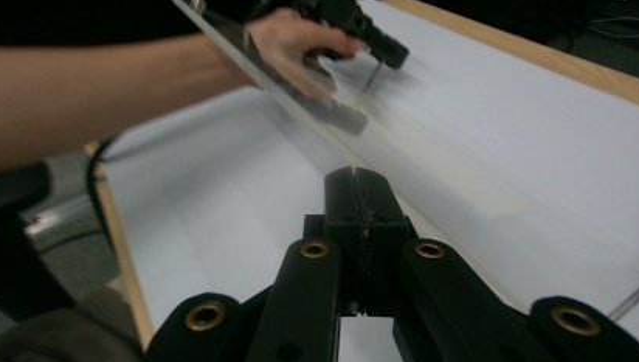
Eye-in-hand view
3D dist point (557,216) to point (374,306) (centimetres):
26.9
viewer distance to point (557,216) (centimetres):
27.8
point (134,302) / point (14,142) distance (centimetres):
15.4
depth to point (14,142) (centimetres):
25.6
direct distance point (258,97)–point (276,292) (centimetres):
41.3
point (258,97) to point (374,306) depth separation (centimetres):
36.4
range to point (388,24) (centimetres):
53.8
